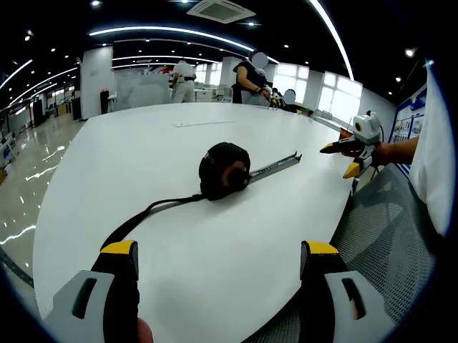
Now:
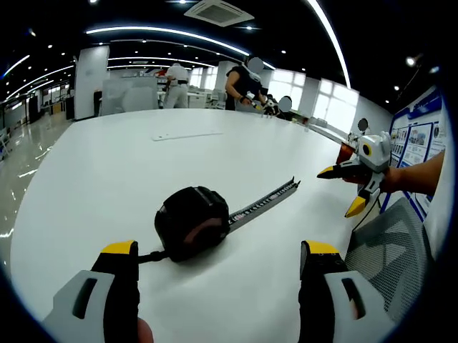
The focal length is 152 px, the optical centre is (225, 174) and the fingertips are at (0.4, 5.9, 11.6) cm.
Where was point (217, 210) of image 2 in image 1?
[244, 156]
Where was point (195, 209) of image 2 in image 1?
[229, 153]
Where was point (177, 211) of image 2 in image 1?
[217, 155]
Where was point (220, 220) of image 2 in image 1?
[244, 166]
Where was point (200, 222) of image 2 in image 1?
[232, 162]
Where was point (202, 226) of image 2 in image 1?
[233, 166]
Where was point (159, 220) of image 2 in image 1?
[203, 164]
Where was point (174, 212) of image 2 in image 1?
[215, 156]
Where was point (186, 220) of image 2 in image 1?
[224, 160]
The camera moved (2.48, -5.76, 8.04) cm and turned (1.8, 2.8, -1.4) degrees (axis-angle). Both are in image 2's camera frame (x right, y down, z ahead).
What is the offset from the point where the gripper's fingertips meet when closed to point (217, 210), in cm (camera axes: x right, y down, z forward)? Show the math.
Match in image 1: (244, 156)
Lens distortion: small
Corrected for the turn = (244, 156) rotated by (-1.8, -2.8, 1.4) degrees = (237, 161)
Shift in y = 161 - 210 = -49 px
Pixels from centre = 161 - 174 = -13 px
Depth = (focal length * move down - pixels from centre * move ahead) / shift = (152 * (-5.76) - (-13) * 8.04) / (-49) = (-875.52 - (-104.52)) / (-49) = -771 / (-49) = 15.7 cm
Right of the camera = (x - centre x) * depth / focal length = (217 - 225) * 15.7 / 152 = -0.8 cm
Down from the camera = (y - centre y) * depth / focal length = (210 - 174) * 15.7 / 152 = 3.7 cm
From the fingertips = (right, down, depth) - fingertips = (-0.8, 3.7, 15.7) - (0.4, 5.9, 11.6) = (-1.2, -2.2, 4.1) cm
Is that point where the fingertips would close? no
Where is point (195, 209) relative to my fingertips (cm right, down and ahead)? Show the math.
Match in image 1: (229, 153)
Lens distortion: small
Corrected for the turn = (229, 153) rotated by (-1.8, -2.8, 1.4) degrees = (222, 158)
Shift in y = 158 - 209 = -51 px
Pixels from centre = 158 - 174 = -16 px
Depth = (focal length * move down - pixels from centre * move ahead) / shift = (152 * (-5.76) - (-16) * 8.04) / (-51) = (-875.52 - (-128.64)) / (-51) = -746.88 / (-51) = 14.6 cm
Right of the camera ≈ -3.0 cm
Down from the camera ≈ 3.5 cm
From the fingertips = (right, down, depth) - fingertips = (-3.0, 3.5, 14.6) - (0.4, 5.9, 11.6) = (-3.4, -2.4, 3.0) cm
Is that point where the fingertips would close? no
